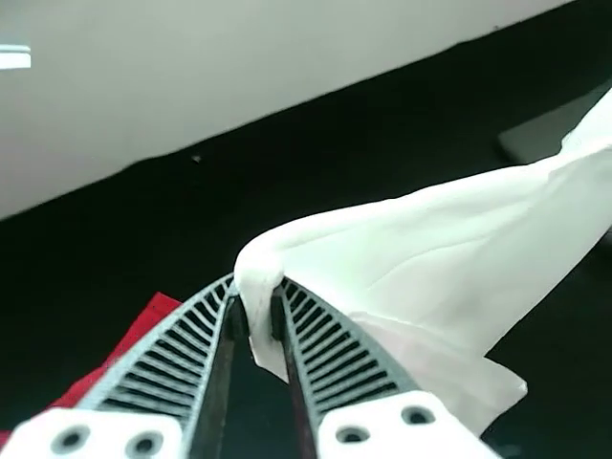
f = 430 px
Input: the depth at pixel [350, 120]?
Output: Looks like 54.6 centimeters.
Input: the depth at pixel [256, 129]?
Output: Looks like 54.5 centimeters.
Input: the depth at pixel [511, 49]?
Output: Looks like 57.4 centimeters.
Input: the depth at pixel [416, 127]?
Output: Looks like 54.4 centimeters.
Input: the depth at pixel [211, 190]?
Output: Looks like 52.5 centimeters.
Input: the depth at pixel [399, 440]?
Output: Looks like 7.2 centimeters.
